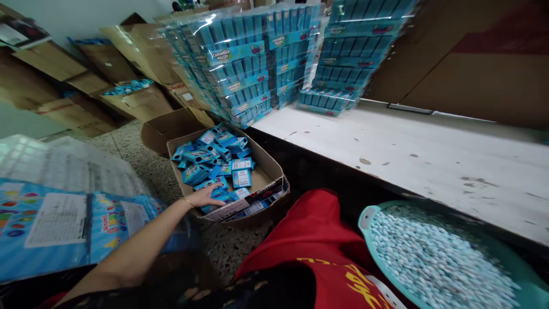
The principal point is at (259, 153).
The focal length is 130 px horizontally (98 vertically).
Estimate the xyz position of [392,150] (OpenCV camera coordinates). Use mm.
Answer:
(432, -14, 435)

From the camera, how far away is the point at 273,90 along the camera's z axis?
0.596 m

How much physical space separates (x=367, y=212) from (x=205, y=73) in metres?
0.745

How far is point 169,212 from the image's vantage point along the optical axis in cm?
31.2

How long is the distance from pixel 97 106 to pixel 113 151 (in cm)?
79.6

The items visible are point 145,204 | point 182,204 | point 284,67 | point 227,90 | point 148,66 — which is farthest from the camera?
point 148,66

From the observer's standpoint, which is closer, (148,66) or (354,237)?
(354,237)

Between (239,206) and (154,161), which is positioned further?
(154,161)

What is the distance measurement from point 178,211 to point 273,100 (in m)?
0.667

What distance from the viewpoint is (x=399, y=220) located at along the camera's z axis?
382 millimetres

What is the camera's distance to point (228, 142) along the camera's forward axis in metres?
0.592

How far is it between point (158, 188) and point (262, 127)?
1.301m

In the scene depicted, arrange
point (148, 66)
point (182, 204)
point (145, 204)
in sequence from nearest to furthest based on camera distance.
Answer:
point (182, 204) < point (145, 204) < point (148, 66)

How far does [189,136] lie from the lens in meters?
0.710

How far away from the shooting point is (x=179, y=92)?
1.716 meters

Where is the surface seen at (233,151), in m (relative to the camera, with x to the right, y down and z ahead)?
(-0.127, -0.017, 0.649)

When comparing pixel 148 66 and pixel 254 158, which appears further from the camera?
pixel 148 66

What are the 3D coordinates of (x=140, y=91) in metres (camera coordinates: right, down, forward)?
(-1.314, -0.922, 1.479)

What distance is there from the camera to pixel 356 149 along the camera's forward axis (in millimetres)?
456

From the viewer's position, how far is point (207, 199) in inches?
15.27

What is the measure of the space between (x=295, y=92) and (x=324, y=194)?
0.651 meters

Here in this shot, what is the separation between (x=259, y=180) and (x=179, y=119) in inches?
40.52

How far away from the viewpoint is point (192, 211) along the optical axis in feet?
1.321
